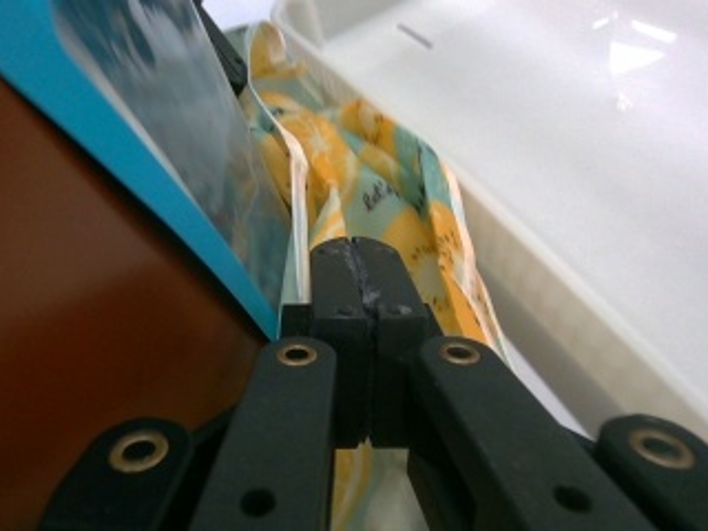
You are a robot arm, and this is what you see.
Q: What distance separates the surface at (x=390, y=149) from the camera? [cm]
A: 17.4 cm.
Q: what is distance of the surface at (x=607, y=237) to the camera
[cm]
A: I'd estimate 18.5 cm.
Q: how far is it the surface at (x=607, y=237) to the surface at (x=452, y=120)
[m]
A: Just about 0.092 m.
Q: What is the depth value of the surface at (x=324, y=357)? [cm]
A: Around 7.0 cm.
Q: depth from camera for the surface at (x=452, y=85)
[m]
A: Its depth is about 0.252 m.
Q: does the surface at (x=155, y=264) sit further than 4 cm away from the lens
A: Yes.
